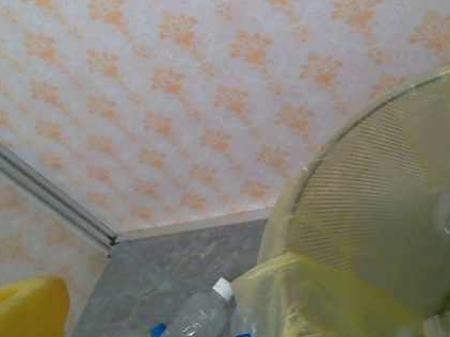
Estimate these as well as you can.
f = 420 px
Prompt: Does the end effector need a leftward or rightward shift to align with the bin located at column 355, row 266?
Response: right

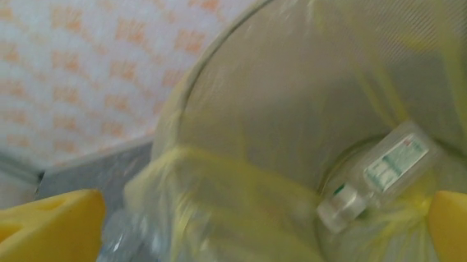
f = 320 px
Prompt: Does the end effector need a leftward or rightward shift to align with the bottle located at column 403, row 157?
Response: right

